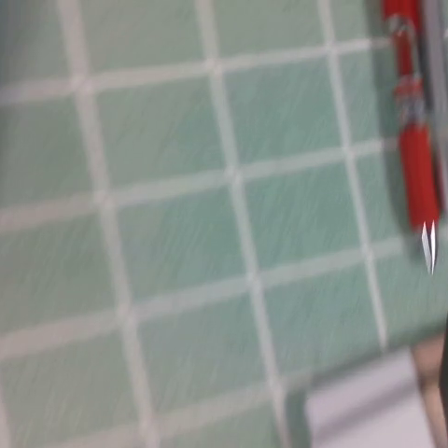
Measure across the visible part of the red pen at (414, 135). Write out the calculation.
Actual size ≈ 1.3 cm
Edge pixels: (399, 137), (428, 134)
Size in the image = √((428 − 399)² + (137 − 134)²) = 29 px
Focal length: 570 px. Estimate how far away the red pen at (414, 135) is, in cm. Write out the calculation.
Distance = focal length × actual size ÷ size in the image = 570 × 1.3 ÷ 29 = 25.6 cm
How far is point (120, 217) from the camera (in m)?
0.224
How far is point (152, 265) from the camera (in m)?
0.226
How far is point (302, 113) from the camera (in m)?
0.244
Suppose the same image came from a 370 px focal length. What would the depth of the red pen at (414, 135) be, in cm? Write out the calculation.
Distance = focal length × actual size ÷ size in the image = 370 × 1.3 ÷ 29 = 16.6 cm
